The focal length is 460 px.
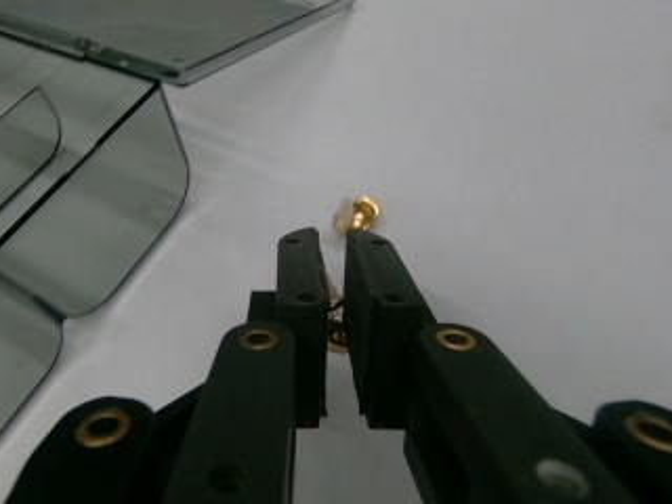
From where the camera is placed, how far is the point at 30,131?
0.165m

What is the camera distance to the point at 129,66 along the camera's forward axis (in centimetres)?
12.0

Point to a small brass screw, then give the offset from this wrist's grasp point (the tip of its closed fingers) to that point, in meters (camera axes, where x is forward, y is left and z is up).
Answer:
(358, 215), offset (0.030, -0.008, 0.018)

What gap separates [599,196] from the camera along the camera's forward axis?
150 mm

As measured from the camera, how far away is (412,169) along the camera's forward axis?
15.6 centimetres

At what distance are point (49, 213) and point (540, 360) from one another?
15.7 centimetres

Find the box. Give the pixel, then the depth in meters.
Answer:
[7,242], 0.140 meters

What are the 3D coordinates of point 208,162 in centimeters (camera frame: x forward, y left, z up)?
(15.8, 4.5, 3.2)

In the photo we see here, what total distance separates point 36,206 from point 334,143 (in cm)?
10.6

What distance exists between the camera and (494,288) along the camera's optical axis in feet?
0.436

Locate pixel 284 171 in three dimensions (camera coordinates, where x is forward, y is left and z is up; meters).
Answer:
(0.156, 0.018, 0.028)

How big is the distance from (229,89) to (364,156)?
0.208 feet

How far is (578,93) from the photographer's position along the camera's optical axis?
0.174m

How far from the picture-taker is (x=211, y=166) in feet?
0.515

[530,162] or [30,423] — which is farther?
[530,162]

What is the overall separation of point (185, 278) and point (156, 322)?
16 mm

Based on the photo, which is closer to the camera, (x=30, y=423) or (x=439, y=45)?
(x=30, y=423)

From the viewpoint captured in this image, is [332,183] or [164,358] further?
[332,183]

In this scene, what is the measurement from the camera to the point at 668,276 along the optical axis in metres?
0.135
